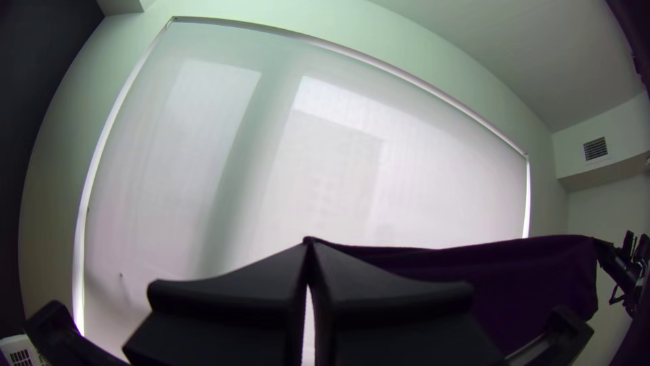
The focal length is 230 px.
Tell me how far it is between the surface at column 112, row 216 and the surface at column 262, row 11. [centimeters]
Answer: Roughly 92.0 centimeters in a straight line.
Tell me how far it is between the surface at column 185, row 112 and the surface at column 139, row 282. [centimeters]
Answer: Roughly 56.1 centimeters in a straight line.
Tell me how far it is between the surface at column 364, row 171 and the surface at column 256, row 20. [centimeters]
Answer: Roughly 68.8 centimeters in a straight line.
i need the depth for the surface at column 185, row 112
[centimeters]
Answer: It's roughly 63.9 centimeters from the lens.
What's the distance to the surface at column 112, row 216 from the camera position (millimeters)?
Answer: Around 552 millimeters.
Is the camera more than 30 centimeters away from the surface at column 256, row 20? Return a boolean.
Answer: true
